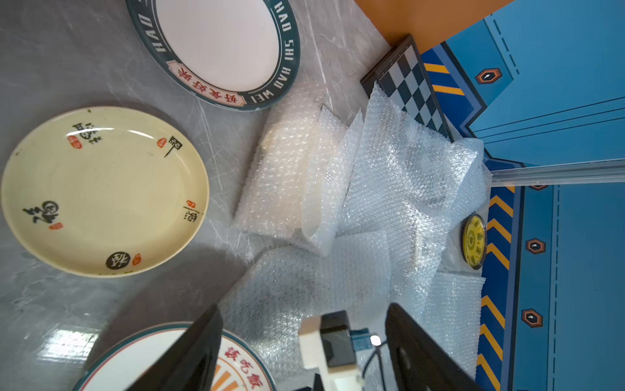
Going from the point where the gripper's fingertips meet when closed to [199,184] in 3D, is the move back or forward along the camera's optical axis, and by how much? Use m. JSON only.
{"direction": "forward", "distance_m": 0.154}

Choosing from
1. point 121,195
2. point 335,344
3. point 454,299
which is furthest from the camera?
point 454,299

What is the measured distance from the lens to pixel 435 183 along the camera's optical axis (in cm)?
47.3

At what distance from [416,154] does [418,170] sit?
0.03 metres

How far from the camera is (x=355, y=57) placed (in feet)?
1.35

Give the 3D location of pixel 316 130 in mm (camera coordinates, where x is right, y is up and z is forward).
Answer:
(15, 79, 301)

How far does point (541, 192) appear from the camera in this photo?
2.278 feet

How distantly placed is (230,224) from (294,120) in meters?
0.15

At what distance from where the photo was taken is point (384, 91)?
15.70 inches

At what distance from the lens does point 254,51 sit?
297 millimetres

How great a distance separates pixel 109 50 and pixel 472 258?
0.87m

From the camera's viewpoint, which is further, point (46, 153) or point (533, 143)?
point (533, 143)

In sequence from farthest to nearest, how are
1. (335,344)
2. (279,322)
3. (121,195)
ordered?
1. (279,322)
2. (121,195)
3. (335,344)

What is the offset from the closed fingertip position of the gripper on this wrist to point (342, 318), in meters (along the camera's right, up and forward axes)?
(0.033, -0.056, 0.101)

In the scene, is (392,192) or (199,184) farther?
(392,192)

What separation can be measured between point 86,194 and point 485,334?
99.5cm

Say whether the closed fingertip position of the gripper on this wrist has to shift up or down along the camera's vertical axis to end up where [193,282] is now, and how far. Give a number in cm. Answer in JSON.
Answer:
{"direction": "down", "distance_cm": 4.8}

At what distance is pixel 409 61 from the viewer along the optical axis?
44.0cm

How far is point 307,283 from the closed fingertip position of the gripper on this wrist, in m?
0.26

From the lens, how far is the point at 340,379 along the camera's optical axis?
0.18 metres

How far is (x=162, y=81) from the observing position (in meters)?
0.24

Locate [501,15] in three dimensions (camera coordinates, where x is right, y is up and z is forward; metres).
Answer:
(0.344, 0.289, 0.381)

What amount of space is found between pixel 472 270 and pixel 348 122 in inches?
23.67

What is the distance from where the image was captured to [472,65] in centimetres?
47.4

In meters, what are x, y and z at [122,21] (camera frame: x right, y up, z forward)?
(-0.190, 0.166, 0.226)

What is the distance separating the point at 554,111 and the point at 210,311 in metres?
0.78

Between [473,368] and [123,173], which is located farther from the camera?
[473,368]
